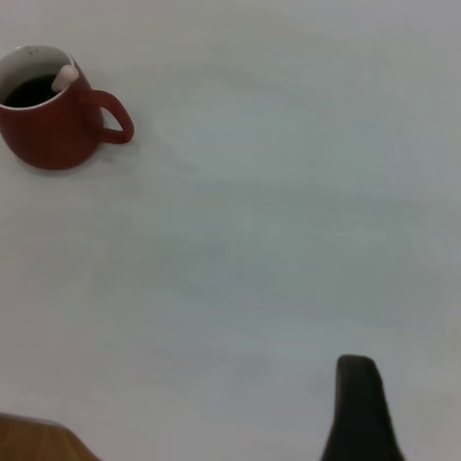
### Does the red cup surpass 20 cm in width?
nope

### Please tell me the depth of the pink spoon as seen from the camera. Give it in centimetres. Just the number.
52.3

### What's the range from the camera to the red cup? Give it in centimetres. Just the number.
53.9

